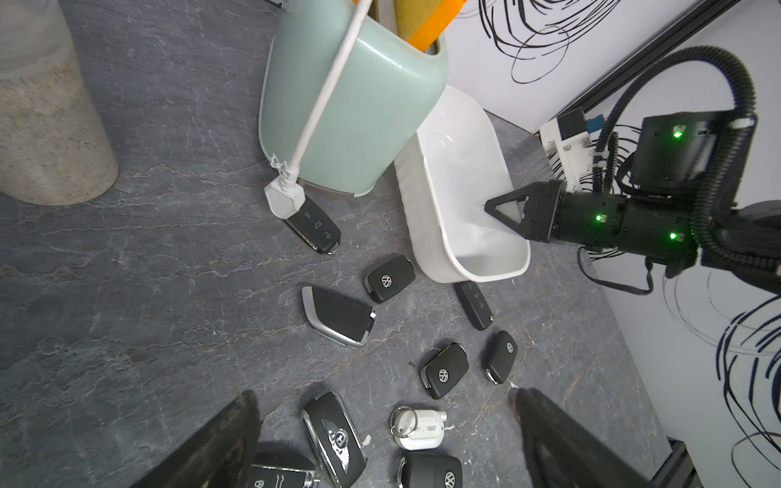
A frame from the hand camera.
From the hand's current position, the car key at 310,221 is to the left.
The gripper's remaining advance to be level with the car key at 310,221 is 192 millimetres.
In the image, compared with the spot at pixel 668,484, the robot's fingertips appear higher.
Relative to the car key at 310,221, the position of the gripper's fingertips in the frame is lower.
